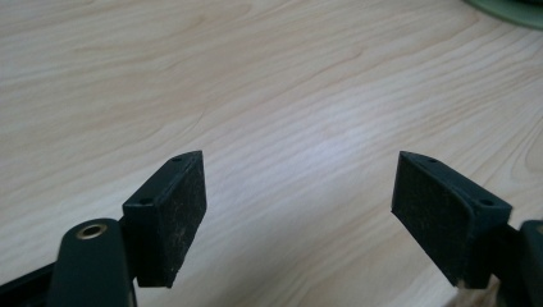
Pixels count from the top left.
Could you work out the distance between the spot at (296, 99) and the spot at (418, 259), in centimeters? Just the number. 11.7
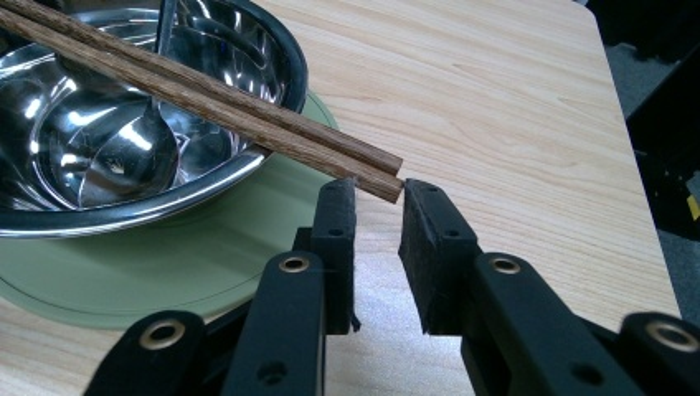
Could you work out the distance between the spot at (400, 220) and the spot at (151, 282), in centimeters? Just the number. 10.4
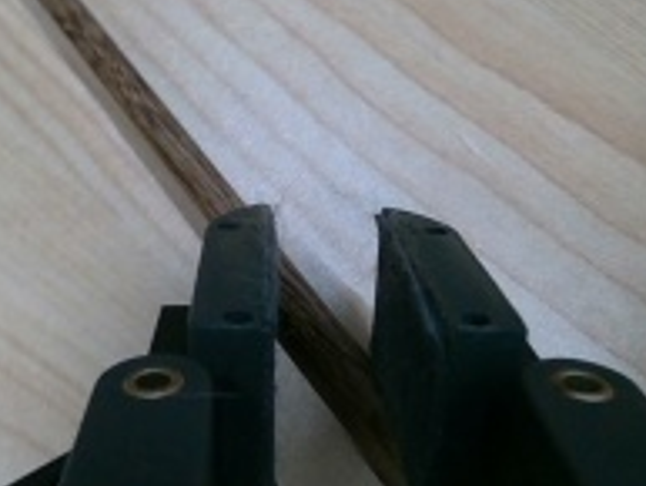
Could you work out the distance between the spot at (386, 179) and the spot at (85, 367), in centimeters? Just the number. 5.8
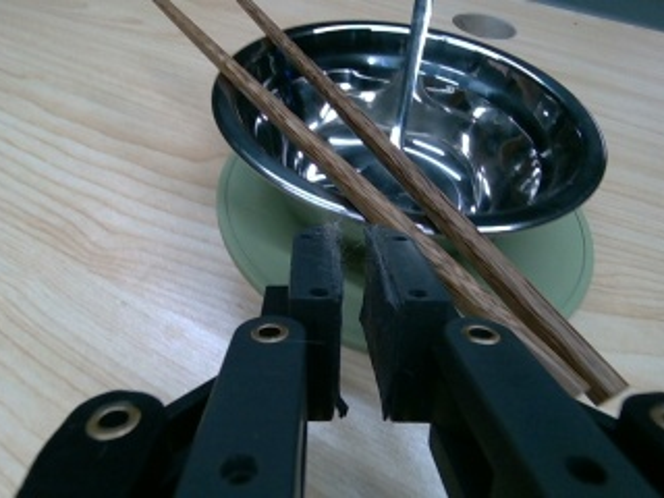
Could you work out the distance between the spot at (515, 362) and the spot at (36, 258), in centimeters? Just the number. 16.6
